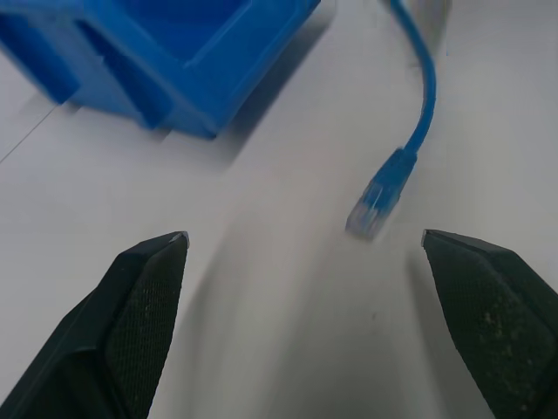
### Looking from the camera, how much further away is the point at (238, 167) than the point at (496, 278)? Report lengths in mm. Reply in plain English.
Something like 95 millimeters.

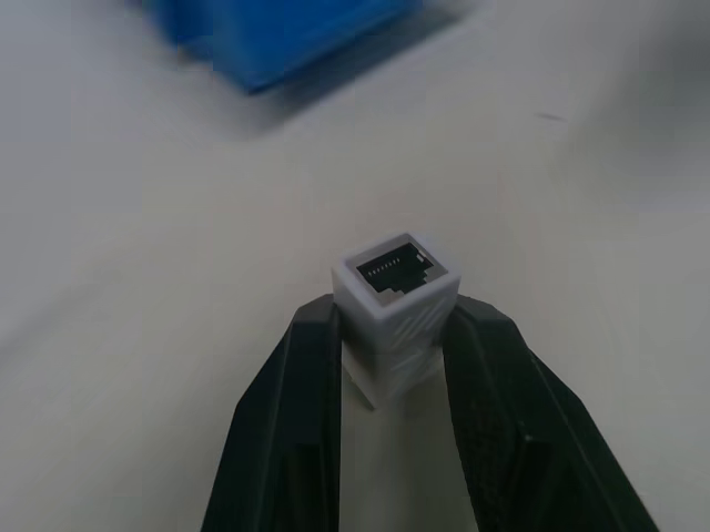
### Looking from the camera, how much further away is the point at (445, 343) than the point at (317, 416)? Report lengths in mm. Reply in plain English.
Something like 30 millimeters.

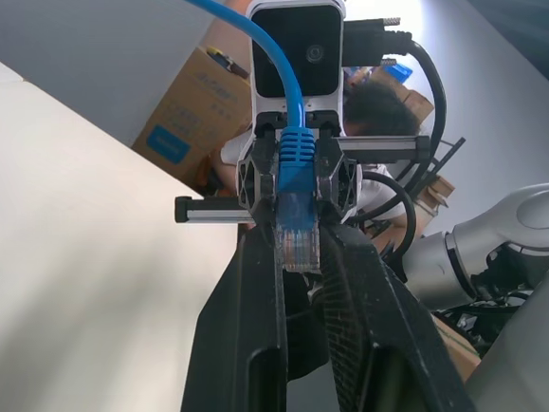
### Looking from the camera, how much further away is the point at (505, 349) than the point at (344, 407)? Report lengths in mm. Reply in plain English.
Something like 210 millimeters.

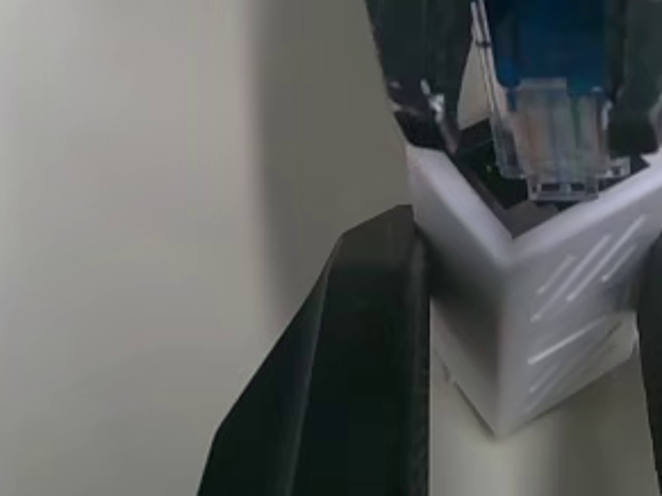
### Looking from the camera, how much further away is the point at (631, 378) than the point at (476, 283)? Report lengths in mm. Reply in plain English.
Something like 22 millimeters.

